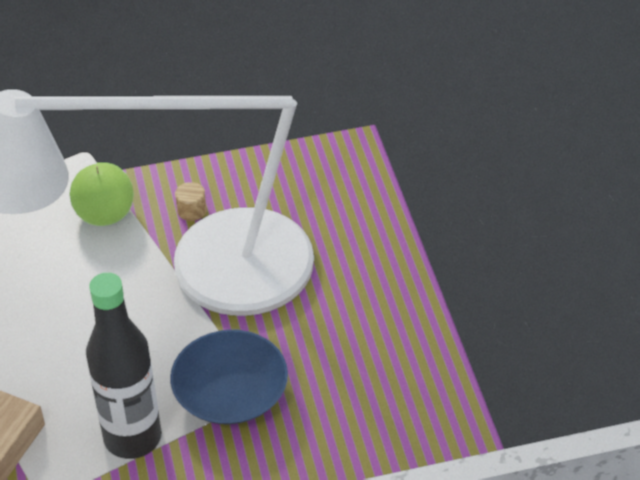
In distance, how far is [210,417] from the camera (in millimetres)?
1546

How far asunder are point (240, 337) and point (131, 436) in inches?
6.70

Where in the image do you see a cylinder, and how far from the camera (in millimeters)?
(190, 201), 1728 millimeters

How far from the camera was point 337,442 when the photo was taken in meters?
1.54

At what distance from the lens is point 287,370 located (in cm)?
156.3

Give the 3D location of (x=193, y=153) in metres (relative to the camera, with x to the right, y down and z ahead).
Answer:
(-0.246, -0.168, 2.962)

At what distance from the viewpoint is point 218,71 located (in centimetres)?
312.6

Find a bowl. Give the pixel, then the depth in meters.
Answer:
[228, 376], 1.590 meters

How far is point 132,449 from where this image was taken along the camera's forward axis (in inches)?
59.62

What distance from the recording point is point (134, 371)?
4.697 feet

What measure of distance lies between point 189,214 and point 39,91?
1441 mm

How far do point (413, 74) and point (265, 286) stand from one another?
5.010 ft

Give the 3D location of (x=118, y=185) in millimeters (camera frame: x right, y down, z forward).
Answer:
(-226, -61, 1707)

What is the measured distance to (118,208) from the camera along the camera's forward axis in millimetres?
1710

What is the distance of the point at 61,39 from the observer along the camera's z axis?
10.509 ft

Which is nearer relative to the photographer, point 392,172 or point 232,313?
point 232,313

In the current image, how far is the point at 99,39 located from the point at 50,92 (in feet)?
0.61

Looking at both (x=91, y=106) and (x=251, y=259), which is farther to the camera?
(x=251, y=259)
